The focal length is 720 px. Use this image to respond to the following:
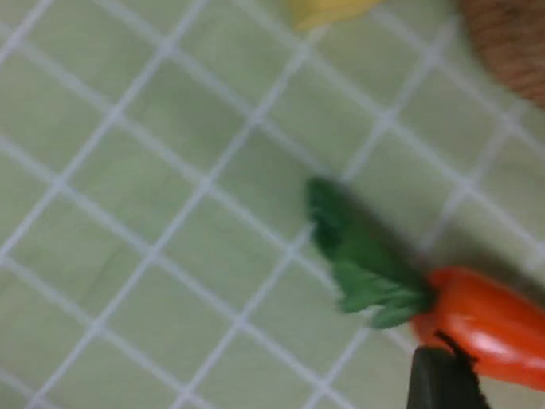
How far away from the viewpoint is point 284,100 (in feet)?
1.045

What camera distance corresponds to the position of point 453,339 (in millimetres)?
304

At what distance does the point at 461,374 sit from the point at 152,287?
214 millimetres

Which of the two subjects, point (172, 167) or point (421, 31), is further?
point (421, 31)

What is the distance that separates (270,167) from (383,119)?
0.188ft

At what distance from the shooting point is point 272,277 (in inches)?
12.40

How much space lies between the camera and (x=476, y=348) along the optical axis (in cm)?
30.2

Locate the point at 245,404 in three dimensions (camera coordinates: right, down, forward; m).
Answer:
(-0.012, 0.087, 0.311)

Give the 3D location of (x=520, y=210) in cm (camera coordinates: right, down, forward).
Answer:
(11.6, 0.3, 34.3)

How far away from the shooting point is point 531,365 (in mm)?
306

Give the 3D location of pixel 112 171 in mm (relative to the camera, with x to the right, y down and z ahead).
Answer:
(-67, -14, 300)

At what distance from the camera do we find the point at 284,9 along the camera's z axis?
0.320 meters

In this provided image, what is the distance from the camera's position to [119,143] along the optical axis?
0.301 m

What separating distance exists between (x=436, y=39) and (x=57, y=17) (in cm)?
16.9

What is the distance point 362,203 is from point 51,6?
15.7 centimetres

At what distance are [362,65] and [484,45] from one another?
55 mm

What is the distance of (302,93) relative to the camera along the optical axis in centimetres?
32.0

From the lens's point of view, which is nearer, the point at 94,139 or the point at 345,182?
the point at 94,139

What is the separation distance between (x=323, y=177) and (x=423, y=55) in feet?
0.243

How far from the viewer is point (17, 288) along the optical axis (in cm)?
29.0
